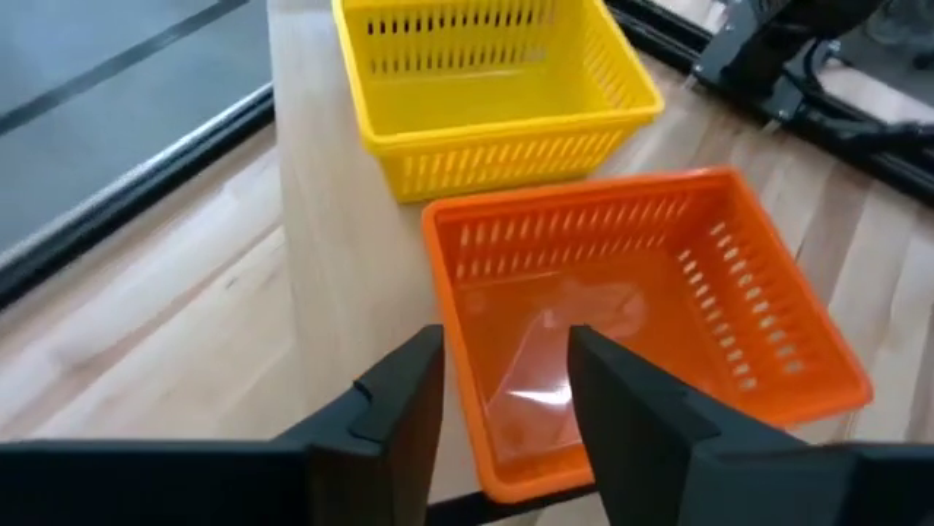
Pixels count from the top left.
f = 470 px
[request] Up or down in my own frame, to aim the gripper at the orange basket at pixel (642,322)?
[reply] down
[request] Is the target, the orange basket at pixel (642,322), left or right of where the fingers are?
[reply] right
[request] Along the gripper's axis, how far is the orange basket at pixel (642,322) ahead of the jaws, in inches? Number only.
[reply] 5.5
